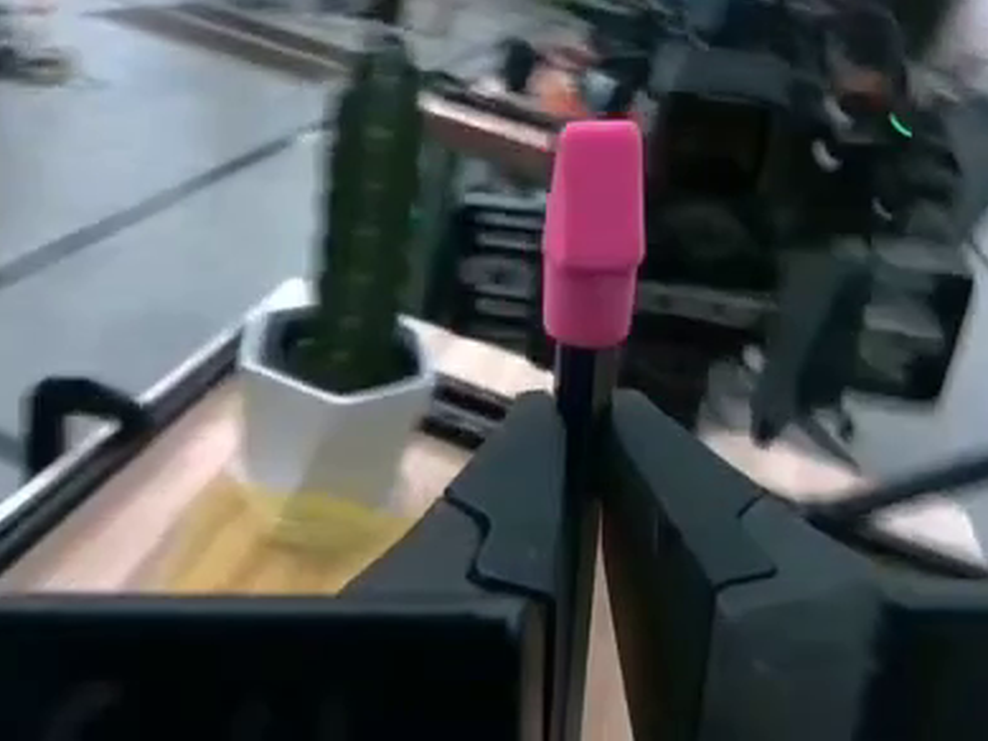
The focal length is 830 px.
Query: A person stands in front of the camera, facing it. Which of their hands, left or right, is nearer to the white pot at pixel (321, 437)?
A. right
B. left
Result: A
Query: Which border of the frame, left or right, lies nearest the white pot at pixel (321, 437)?
A. right
B. left
Result: B
